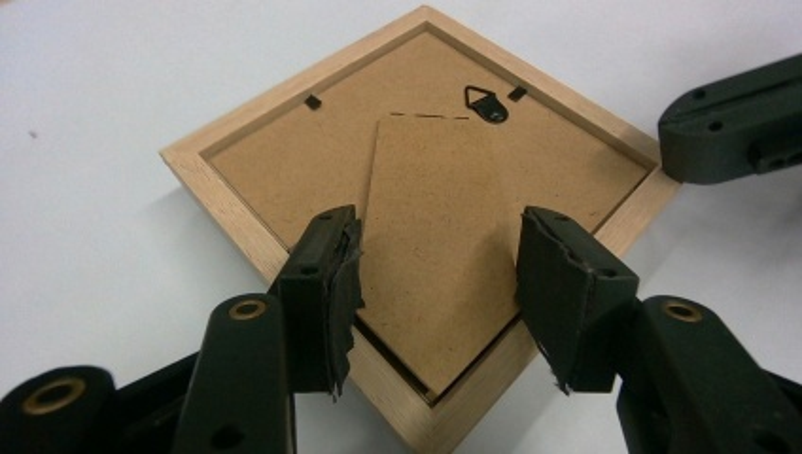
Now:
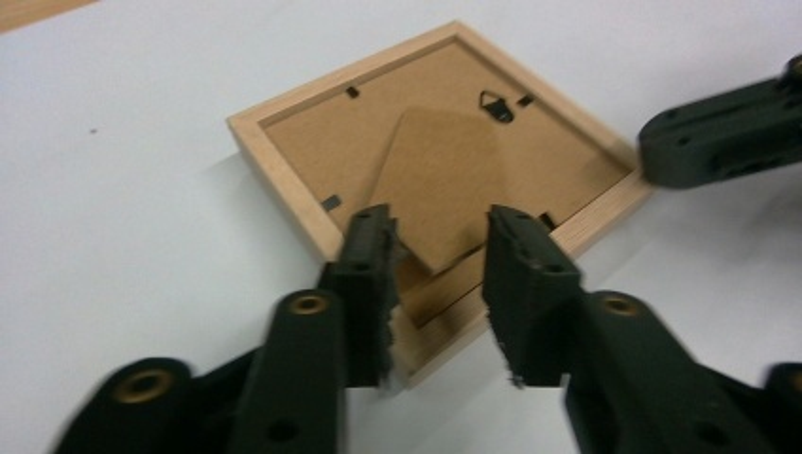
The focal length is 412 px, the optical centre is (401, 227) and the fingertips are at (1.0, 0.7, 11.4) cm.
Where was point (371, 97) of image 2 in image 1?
[336, 106]
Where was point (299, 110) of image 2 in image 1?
[250, 132]
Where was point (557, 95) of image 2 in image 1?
[553, 83]
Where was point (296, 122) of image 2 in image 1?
[247, 147]
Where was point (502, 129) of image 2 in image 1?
[496, 130]
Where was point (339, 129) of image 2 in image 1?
[302, 150]
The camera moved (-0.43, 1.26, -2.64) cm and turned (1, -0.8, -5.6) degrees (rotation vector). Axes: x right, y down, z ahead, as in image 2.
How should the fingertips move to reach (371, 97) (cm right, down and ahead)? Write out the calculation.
In image 1: (336, 106)
Lens distortion: small
With the camera's turn undone = (336, 106) rotated by (-1, 0.8, 5.6) degrees = (354, 109)
Shift in x = 354 - 371 = -17 px
Pixels from centre = 354 - 401 = -47 px
Depth = (focal length * move right - pixels from centre * move ahead) / shift = (412 * (-0.43) - (-47) * (-2.64)) / (-17) = (-177.16 - 124.08) / (-17) = -301.24 / (-17) = 17.7 cm
Right of the camera = (x - centre x) * depth / focal length = (371 - 401) * 17.7 / 412 = -1.3 cm
Down from the camera = (y - centre y) * depth / focal length = (97 - 227) * 17.7 / 412 = -5.6 cm
Offset = (right, down, depth) - fingertips = (-1.3, -5.6, 17.7) - (1.0, 0.7, 11.4) = (-2.3, -6.3, 6.3) cm
Would the fingertips close on that exact spot? no
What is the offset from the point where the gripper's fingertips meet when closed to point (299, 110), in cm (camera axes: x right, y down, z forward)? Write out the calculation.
In image 1: (250, 132)
Lens distortion: small
With the camera's turn undone = (250, 132) rotated by (-1, 0.8, 5.6) degrees = (267, 126)
Shift in x = 267 - 299 = -32 px
Pixels from centre = 267 - 401 = -134 px
Depth = (focal length * move right - pixels from centre * move ahead) / shift = (412 * (-0.43) - (-134) * (-2.64)) / (-32) = (-177.16 - 353.76) / (-32) = -530.92 / (-32) = 16.6 cm
Right of the camera = (x - centre x) * depth / focal length = (299 - 401) * 16.6 / 412 = -4.1 cm
Down from the camera = (y - centre y) * depth / focal length = (110 - 227) * 16.6 / 412 = -4.7 cm
Offset = (right, down, depth) - fingertips = (-4.1, -4.7, 16.6) - (1.0, 0.7, 11.4) = (-5.1, -5.4, 5.2) cm
Would the fingertips close on that exact spot? no
